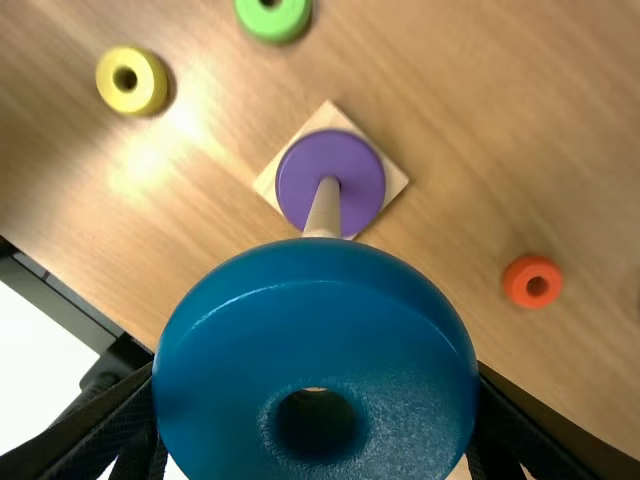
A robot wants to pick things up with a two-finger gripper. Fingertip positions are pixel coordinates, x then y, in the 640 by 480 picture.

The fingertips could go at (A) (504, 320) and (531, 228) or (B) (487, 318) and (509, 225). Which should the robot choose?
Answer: A

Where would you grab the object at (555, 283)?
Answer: [[500, 306], [555, 247]]

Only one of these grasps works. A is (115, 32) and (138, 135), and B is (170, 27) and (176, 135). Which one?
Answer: A

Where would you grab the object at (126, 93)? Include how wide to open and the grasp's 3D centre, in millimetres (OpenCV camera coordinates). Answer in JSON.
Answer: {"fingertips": [[131, 129], [143, 33]], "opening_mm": 69, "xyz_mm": [-132, -119, 287]}

